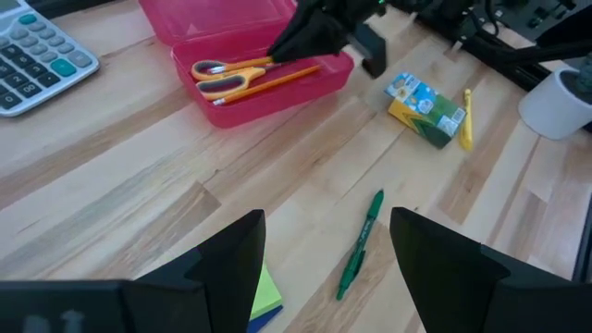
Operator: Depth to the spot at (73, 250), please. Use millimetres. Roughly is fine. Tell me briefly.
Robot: 274mm or so.
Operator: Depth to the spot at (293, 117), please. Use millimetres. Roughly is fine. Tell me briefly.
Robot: 413mm or so.
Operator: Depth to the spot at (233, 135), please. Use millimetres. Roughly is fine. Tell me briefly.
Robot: 377mm or so.
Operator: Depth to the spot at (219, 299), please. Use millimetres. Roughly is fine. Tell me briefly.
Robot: 64mm or so.
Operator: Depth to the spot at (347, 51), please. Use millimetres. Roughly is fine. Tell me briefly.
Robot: 507mm or so.
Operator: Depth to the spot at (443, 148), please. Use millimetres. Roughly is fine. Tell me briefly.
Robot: 437mm or so.
